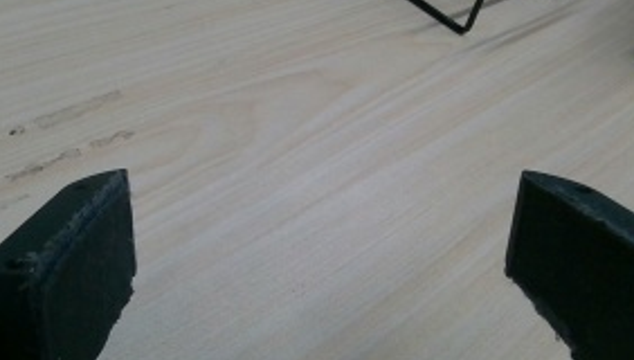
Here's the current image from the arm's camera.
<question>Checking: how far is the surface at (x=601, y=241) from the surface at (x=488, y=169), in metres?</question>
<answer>Approximately 0.16 metres.</answer>
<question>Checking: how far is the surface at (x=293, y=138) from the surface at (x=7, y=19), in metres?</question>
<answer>Approximately 0.17 metres.</answer>
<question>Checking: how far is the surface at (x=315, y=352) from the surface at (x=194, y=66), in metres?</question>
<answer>Approximately 0.16 metres.</answer>
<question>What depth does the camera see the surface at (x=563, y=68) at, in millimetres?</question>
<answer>Approximately 298 millimetres.</answer>
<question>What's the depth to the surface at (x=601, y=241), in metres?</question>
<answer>About 0.08 metres from the camera.</answer>
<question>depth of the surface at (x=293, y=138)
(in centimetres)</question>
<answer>23 centimetres, roughly.</answer>
